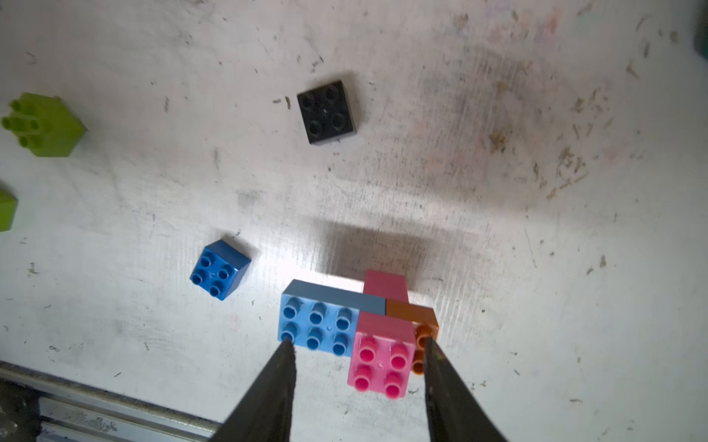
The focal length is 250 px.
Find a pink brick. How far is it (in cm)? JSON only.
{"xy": [384, 339], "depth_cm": 12.5}
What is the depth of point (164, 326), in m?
0.23
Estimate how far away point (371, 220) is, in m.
0.20
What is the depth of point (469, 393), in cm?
7.2
